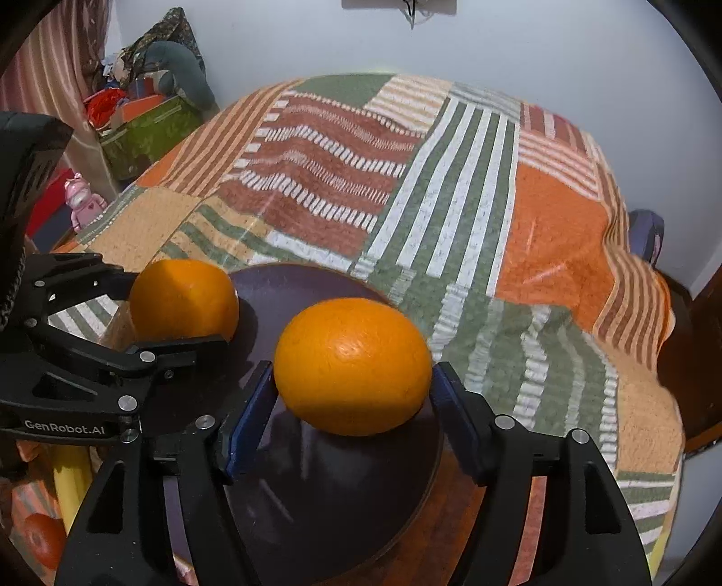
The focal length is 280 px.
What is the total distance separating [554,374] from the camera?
0.428ft

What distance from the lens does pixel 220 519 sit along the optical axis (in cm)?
4.0

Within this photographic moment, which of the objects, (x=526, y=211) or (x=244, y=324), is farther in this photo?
(x=526, y=211)

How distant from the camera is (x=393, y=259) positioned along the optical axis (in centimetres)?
21.3

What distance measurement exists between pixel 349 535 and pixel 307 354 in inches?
3.28

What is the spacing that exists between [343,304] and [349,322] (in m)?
0.011

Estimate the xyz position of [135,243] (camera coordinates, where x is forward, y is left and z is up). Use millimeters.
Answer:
(235, 240, 61)

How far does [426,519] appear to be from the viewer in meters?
0.095

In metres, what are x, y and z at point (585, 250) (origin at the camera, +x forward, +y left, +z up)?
(0.169, -0.192, 0.040)

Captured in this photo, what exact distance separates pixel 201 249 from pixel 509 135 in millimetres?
365

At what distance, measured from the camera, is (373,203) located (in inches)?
9.34

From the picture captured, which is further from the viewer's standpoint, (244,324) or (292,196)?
(292,196)

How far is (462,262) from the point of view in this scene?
204 mm

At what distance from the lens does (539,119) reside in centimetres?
28.3

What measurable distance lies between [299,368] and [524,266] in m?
0.185

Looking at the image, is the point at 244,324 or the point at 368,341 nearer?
the point at 368,341

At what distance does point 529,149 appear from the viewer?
25.2 centimetres
